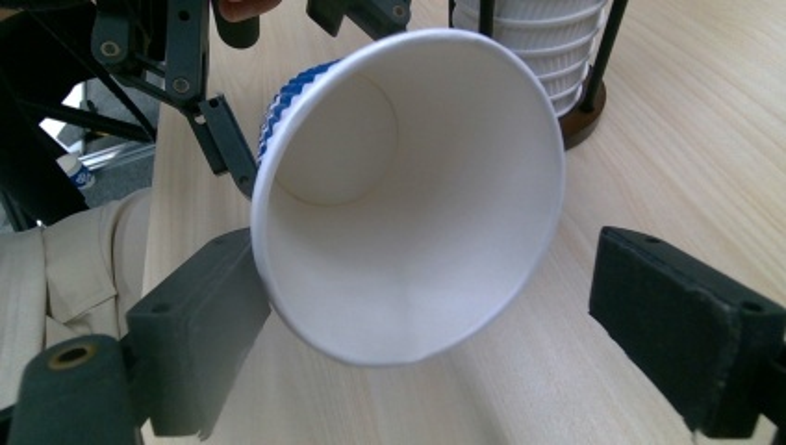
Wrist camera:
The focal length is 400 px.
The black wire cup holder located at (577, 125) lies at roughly 230 millimeters from the camera.
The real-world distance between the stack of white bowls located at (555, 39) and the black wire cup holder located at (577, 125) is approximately 57 millimeters.
